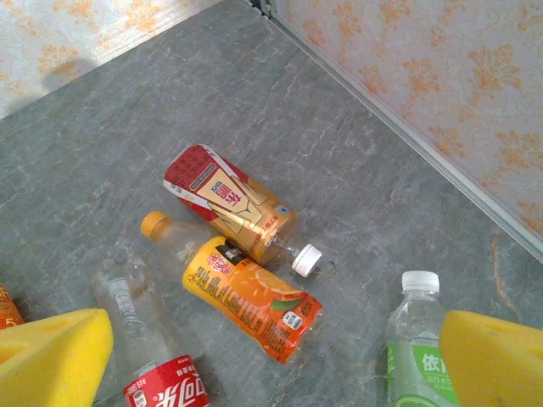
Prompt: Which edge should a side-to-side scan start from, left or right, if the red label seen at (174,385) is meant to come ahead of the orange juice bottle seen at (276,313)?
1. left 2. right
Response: 1

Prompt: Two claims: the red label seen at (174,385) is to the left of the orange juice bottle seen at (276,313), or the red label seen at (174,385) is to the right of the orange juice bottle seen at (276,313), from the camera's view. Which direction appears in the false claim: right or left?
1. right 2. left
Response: 1

